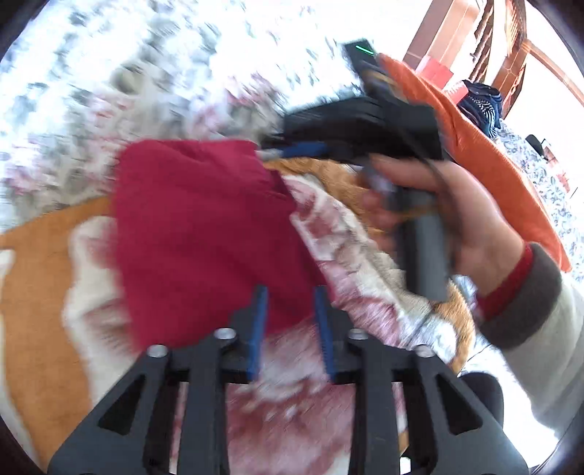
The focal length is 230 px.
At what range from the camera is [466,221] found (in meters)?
0.11

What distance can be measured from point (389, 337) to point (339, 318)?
0.582ft

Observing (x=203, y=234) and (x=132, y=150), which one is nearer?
(x=203, y=234)

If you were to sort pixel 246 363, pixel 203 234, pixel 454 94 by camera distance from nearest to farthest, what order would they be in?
1. pixel 246 363
2. pixel 203 234
3. pixel 454 94

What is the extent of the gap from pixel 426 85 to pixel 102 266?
1.904 feet

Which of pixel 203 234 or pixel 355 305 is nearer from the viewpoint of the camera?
pixel 203 234

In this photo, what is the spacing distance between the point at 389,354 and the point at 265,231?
0.13 m

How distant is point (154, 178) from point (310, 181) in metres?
0.26

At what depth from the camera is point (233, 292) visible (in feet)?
0.45

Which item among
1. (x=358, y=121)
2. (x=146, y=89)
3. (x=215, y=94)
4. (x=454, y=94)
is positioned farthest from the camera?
(x=454, y=94)

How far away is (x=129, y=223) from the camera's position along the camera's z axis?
0.14 meters

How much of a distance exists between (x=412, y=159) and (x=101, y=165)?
1.166 ft

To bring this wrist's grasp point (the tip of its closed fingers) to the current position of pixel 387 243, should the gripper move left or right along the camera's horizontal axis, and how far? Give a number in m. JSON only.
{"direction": "right", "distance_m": 0.074}

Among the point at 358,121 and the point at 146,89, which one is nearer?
the point at 358,121

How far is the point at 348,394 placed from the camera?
171 mm

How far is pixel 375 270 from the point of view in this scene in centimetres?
28.7

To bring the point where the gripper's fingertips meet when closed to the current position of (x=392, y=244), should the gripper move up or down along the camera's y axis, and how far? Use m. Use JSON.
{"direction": "up", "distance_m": 0.031}

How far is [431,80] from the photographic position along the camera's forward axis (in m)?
0.54

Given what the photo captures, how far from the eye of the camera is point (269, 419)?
5.56 inches

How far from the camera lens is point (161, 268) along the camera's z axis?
0.418 ft

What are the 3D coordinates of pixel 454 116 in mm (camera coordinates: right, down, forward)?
(301, -224, 280)

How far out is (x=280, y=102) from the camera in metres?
0.34

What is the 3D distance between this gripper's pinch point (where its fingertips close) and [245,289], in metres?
0.03

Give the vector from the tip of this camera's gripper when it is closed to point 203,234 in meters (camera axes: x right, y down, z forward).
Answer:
(-0.061, -0.039, 0.021)

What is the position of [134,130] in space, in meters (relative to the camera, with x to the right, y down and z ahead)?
(-0.210, -0.148, 0.226)

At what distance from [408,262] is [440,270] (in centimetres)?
2.5

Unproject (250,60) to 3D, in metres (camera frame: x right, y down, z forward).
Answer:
(-0.063, -0.289, 0.277)
